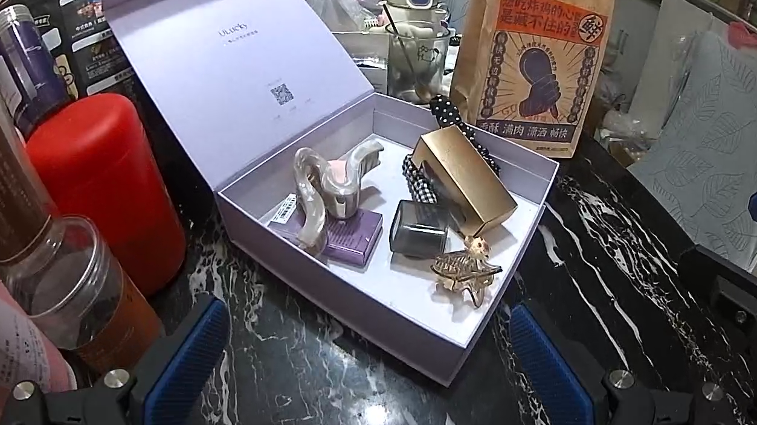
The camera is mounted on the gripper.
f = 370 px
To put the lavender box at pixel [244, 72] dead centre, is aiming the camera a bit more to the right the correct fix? No.
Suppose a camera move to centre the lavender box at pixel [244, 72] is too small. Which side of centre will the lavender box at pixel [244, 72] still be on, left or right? Left.
